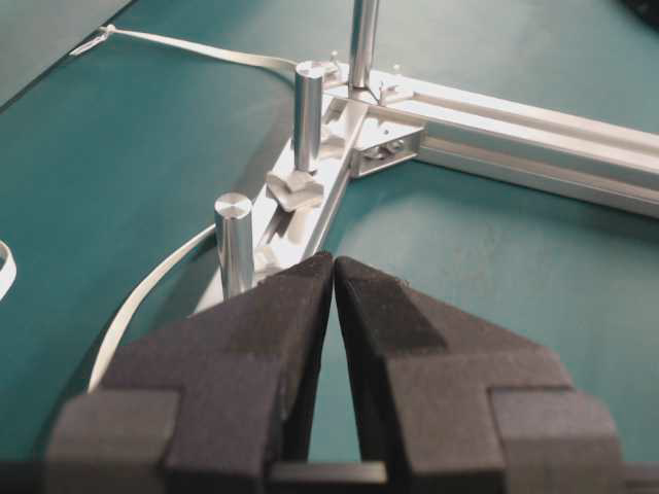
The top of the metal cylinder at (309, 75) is 7.5 centimetres above the table.
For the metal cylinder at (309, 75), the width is 1.1 centimetres.
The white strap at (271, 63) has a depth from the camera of 41.2 centimetres.
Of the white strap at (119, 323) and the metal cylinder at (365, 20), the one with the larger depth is the metal cylinder.
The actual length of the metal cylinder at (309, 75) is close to 4.9 centimetres.
